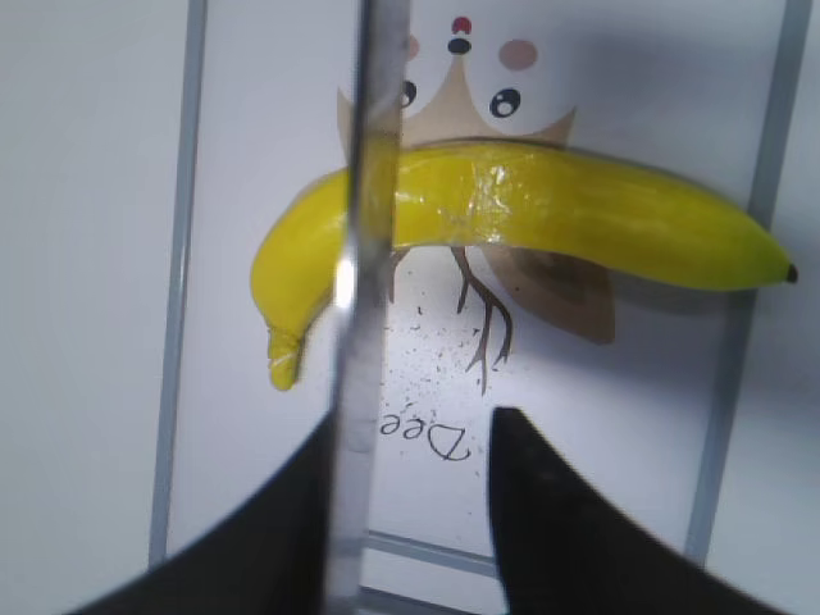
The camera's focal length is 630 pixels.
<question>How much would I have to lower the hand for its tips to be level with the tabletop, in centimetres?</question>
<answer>12.7 centimetres</answer>
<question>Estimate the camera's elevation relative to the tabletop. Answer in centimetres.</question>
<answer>23.9 centimetres</answer>
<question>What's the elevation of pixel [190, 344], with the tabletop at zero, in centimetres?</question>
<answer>0.0 centimetres</answer>
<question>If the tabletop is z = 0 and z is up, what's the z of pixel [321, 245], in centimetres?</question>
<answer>3.0 centimetres</answer>
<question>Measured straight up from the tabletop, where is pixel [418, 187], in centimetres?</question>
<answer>3.4 centimetres</answer>
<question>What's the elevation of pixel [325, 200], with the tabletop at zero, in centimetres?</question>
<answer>3.2 centimetres</answer>
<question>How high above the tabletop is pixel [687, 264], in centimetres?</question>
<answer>3.0 centimetres</answer>
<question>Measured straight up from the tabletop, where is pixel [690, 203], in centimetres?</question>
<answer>2.8 centimetres</answer>
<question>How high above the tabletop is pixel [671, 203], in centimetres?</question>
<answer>2.9 centimetres</answer>
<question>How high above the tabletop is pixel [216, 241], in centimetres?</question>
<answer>0.0 centimetres</answer>
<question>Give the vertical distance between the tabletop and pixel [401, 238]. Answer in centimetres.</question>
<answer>3.0 centimetres</answer>
